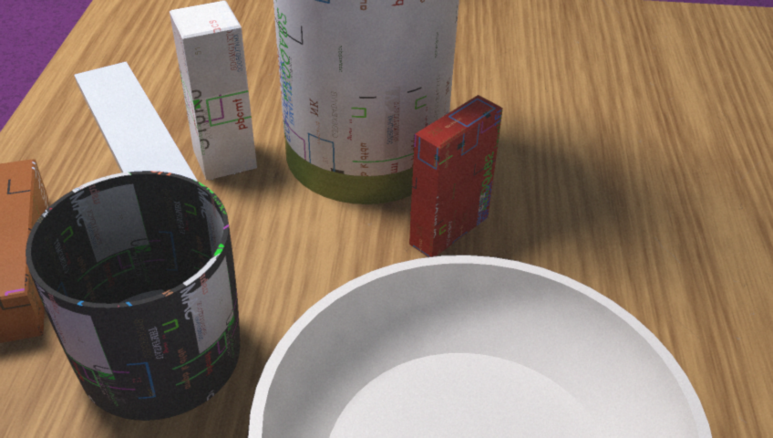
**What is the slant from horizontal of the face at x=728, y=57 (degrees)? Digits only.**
0

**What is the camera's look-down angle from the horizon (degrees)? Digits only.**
43

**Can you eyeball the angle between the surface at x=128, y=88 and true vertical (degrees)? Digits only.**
90

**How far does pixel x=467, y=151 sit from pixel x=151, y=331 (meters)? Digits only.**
0.125

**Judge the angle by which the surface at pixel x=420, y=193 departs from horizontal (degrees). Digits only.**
90

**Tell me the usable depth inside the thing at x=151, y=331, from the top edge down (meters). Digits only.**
0.052

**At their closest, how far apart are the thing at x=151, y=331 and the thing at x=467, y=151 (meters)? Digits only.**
0.071

